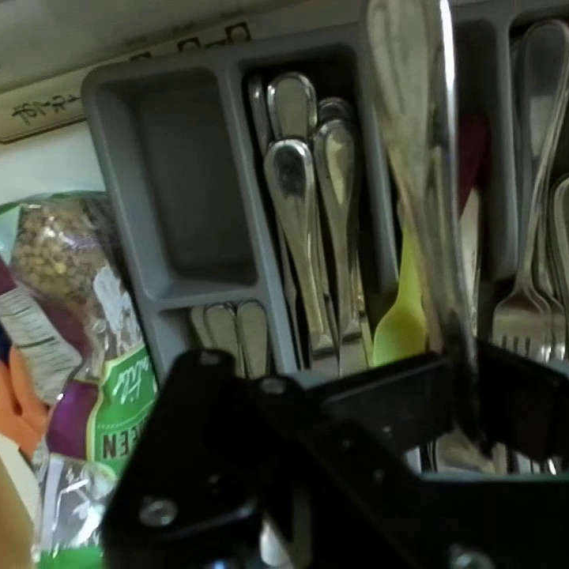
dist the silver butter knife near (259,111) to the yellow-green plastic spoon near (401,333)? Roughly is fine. 5 in
